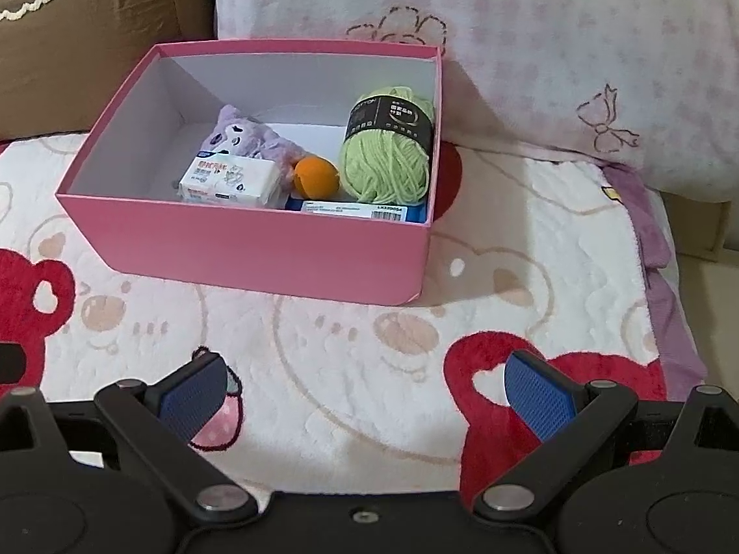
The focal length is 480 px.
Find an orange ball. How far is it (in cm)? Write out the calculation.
Position in the image: (316, 181)
Opposite edges: (293, 178), (338, 178)
Size in pixels = 338 − 293 = 45 px
Physical size ≈ 3.9 cm
Depth = focal length × physical size / size in pixels = 480 × 3.9 / 45 = 41.6 cm
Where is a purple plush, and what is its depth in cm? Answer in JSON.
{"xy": [237, 134], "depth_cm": 43.5}
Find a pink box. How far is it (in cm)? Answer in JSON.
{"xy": [302, 87], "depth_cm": 45.0}
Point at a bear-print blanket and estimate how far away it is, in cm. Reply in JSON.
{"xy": [551, 257], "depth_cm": 38.7}
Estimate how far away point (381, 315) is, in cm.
37.3
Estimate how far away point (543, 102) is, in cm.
41.0
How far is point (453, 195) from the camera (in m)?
0.433
